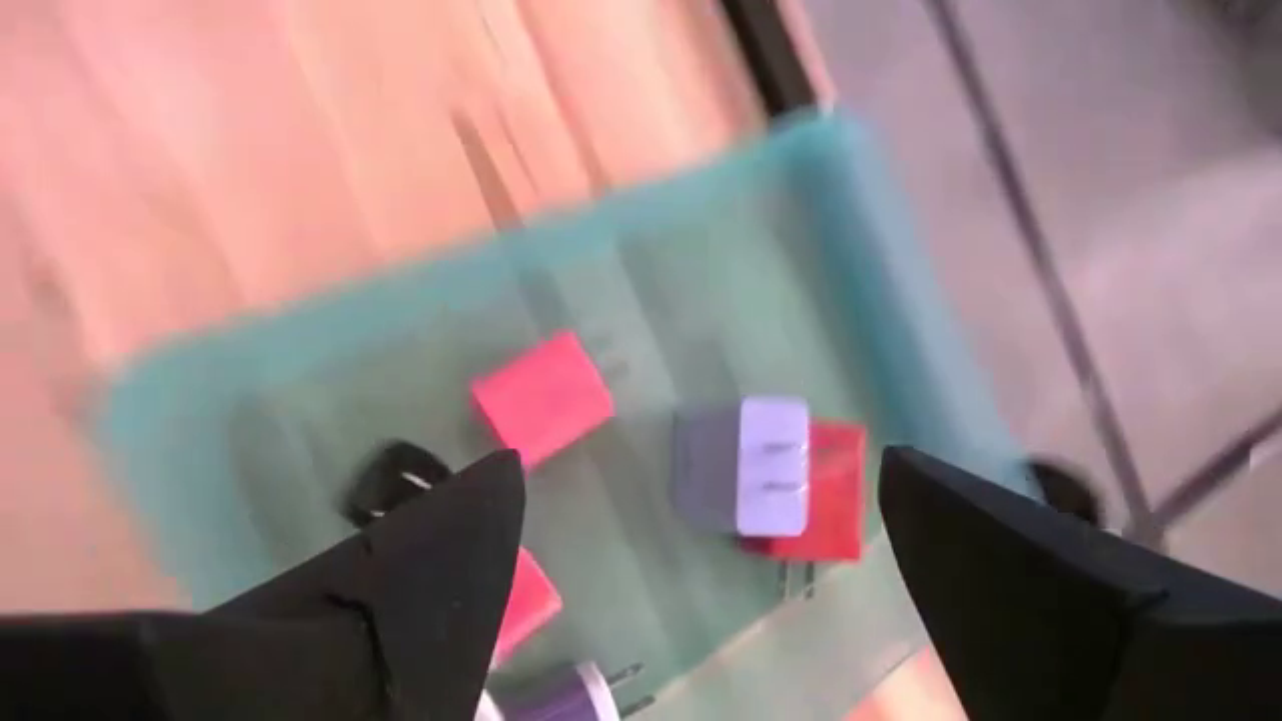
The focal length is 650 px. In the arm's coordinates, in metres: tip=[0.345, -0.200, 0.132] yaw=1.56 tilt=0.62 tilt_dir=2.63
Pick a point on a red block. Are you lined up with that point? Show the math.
Red block: at (541, 395)
Where the gripper would land if lowered straight down: (557, 471)
Error right in the image ~ -0.012 m
Error up in the image ~ 0.024 m
Image right, in the arm's axes = (cos(yaw), sin(yaw)) = (cos(1.56), sin(1.56)) = (0.011, 1.000)
Image up, in the arm's axes = (-sin(yaw), cos(yaw)) = (-1.000, 0.011)
Move = error right * image right + error up * image up = -0.012 * (0.011, 1.000) + 0.024 * (-1.000, 0.011) = (-0.024, -0.012) m
New position = tip + move = (0.345, -0.200) + (-0.024, -0.012) = (0.321, -0.212) m
Length of the move = sqrt((-0.024)**2 + (-0.012)**2) = 0.027 m
Lined up (within 0.02 m)? 0.027 >= 0.02, so no
